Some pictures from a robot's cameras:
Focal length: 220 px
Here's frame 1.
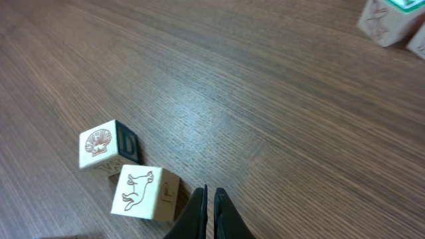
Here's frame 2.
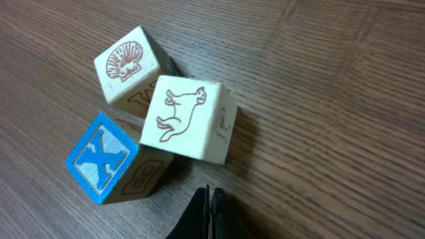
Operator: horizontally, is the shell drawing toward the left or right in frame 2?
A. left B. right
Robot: A.
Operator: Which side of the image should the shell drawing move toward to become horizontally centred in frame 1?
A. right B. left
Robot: A.
